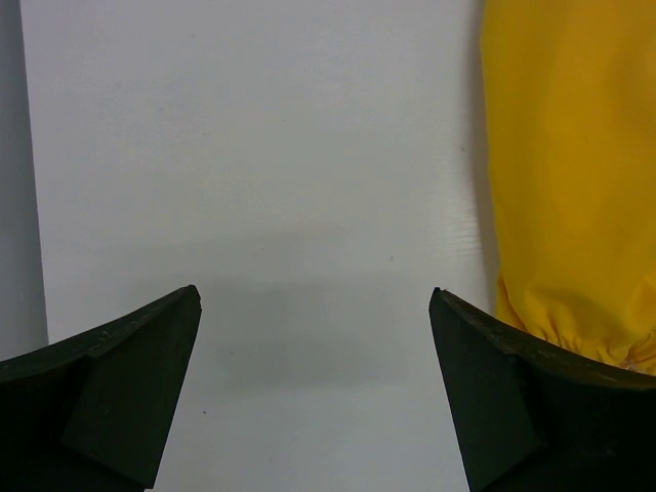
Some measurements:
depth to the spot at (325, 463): 12.1 in
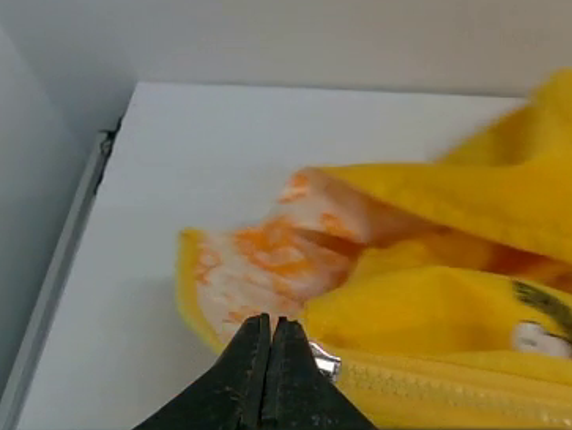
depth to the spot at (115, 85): 23.9 in
